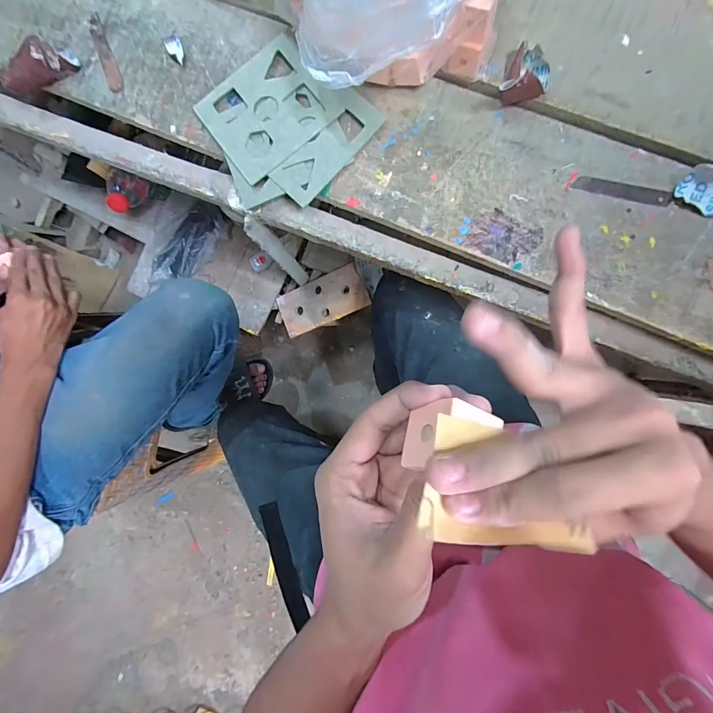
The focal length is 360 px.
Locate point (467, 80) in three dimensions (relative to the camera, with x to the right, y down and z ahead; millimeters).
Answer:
(123, -304, 395)

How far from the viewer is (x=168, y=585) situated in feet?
3.716

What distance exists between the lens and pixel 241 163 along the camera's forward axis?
0.416 metres

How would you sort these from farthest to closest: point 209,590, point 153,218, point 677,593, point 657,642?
point 209,590 → point 153,218 → point 677,593 → point 657,642

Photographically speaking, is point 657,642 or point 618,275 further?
point 618,275

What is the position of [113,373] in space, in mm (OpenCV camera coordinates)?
(-284, 19, 419)

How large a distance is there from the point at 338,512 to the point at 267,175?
384mm

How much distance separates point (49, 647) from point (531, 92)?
188.2 centimetres

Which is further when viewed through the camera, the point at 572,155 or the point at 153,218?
the point at 153,218

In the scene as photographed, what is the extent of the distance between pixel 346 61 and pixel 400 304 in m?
0.294

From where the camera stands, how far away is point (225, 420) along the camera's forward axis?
0.634 meters

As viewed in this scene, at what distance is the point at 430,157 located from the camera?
0.405m

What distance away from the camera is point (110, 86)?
445mm

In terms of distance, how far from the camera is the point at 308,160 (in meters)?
0.410

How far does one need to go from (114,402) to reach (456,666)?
418mm

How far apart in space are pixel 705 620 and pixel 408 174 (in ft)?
1.425

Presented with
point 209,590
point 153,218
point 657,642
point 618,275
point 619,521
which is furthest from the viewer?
point 209,590

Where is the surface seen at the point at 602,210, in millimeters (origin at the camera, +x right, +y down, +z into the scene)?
(261, -156, 381)

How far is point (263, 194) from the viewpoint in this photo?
1.375 ft

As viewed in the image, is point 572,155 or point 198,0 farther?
point 198,0

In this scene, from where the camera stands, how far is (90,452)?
43.4 centimetres

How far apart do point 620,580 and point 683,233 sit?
1.158 ft

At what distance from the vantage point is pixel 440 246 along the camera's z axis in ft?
1.323
